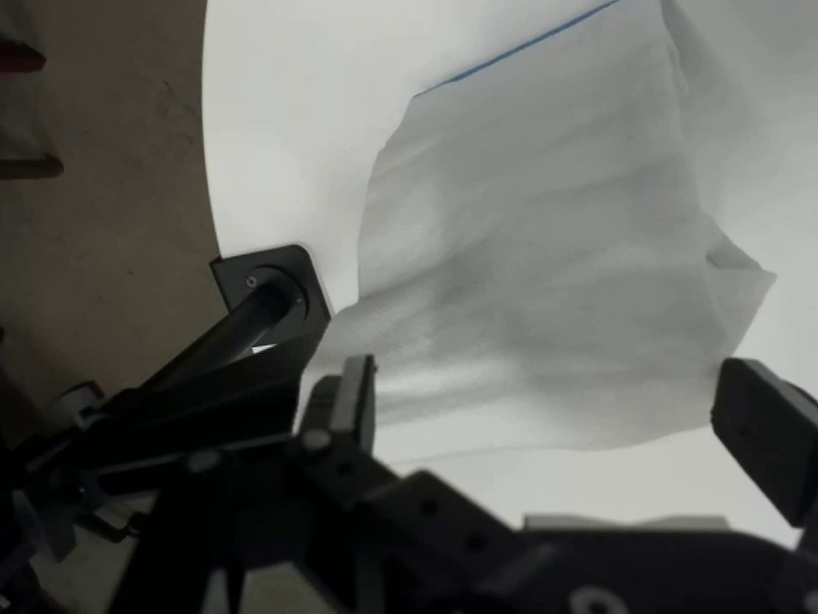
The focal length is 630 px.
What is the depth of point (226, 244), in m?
0.493
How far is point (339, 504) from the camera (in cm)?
10.0
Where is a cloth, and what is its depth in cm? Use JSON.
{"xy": [544, 246], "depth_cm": 19.9}
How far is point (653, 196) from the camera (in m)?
0.192
